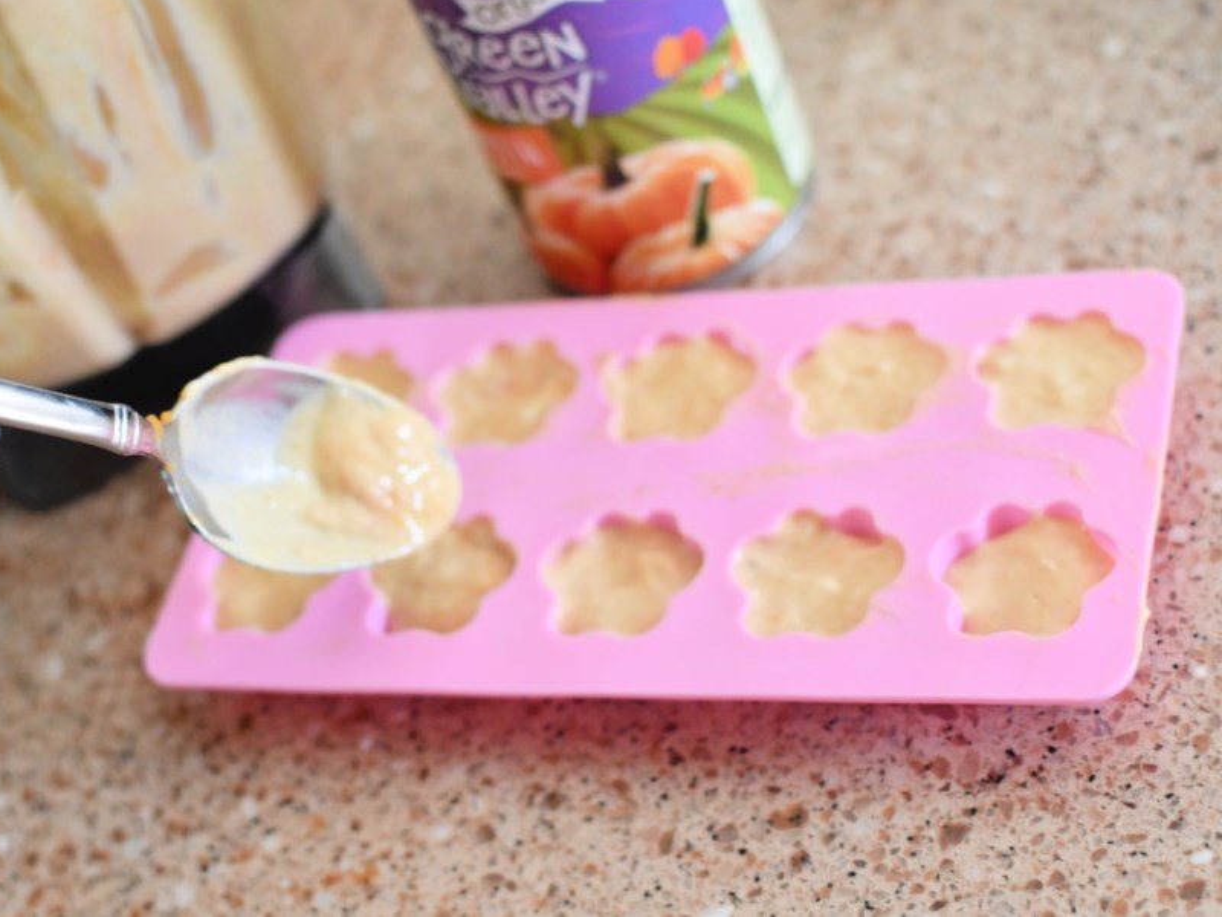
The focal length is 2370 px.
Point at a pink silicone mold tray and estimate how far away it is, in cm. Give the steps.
Pixel: (741, 506)
Edge pixels: (170, 592), (1163, 451)
Apparent size = √((1163 − 170)² + (592 − 451)²) = 1003 px
True size ≈ 21.5 cm
Distance = focal length × true size ÷ apparent size = 2370 × 21.5 ÷ 1003 = 50.8 cm
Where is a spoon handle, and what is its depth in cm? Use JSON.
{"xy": [48, 413], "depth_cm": 45.4}
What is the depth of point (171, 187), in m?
0.547
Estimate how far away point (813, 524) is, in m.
0.506
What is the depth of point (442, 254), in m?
0.629
